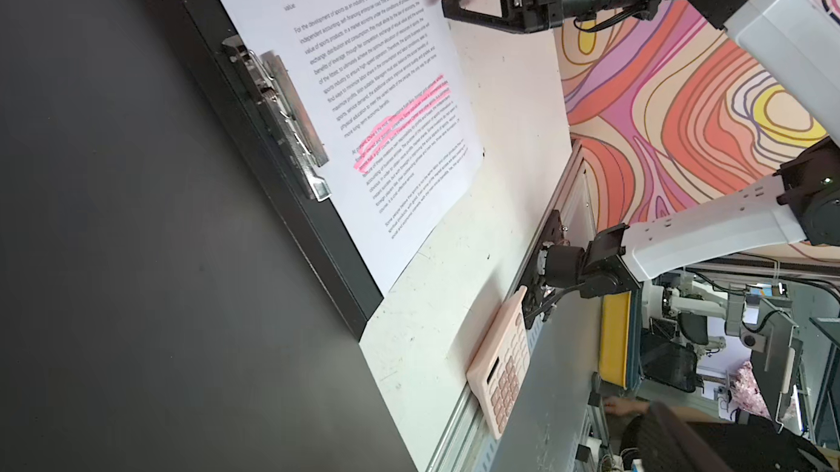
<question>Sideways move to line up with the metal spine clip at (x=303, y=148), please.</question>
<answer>11.0cm to the left.</answer>
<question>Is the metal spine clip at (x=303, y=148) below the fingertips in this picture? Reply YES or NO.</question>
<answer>NO.</answer>
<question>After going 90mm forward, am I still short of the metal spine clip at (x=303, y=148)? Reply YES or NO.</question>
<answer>YES.</answer>
